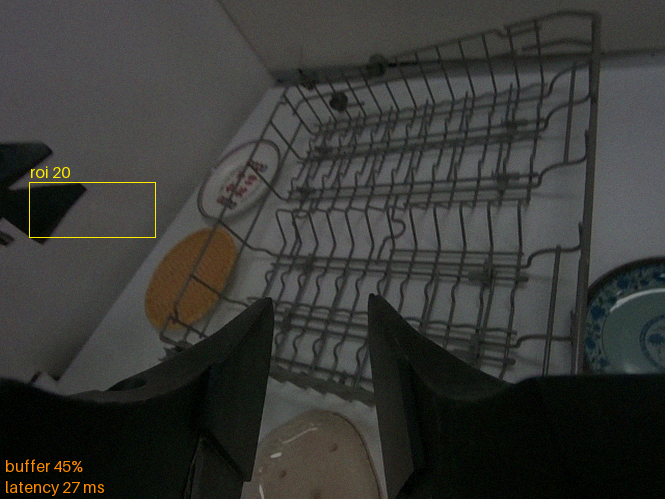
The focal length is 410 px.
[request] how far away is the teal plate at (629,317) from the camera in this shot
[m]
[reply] 0.339
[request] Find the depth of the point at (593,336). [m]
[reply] 0.343
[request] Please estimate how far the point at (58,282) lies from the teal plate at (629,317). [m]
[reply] 0.792
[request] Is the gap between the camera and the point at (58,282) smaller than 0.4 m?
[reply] No
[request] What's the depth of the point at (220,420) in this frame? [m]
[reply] 0.078
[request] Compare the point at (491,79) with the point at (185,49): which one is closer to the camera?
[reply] point at (491,79)
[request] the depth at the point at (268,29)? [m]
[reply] 0.792
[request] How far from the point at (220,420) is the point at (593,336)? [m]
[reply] 0.360
